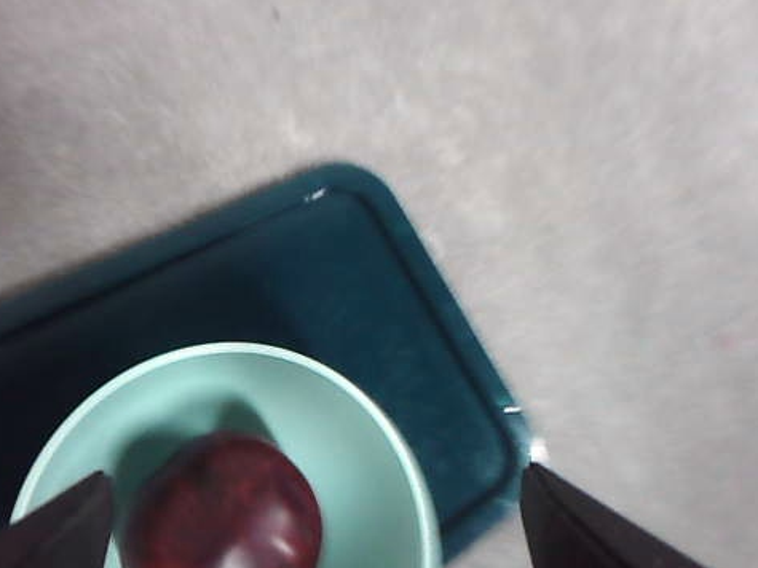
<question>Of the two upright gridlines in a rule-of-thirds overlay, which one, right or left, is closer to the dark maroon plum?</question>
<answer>left</answer>
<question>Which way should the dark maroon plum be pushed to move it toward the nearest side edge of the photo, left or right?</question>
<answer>left</answer>
